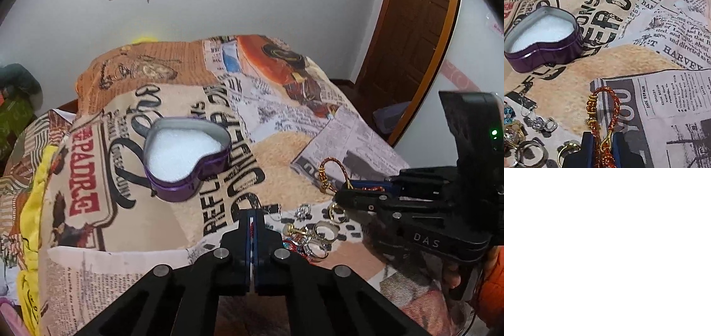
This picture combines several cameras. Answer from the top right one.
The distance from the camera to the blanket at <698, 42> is 8in.
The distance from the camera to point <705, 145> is 5in.
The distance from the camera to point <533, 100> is 6in.
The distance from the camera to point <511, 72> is 9in.
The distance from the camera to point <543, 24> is 10in.
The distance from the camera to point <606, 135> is 5in.
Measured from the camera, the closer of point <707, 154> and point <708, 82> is point <707, 154>.
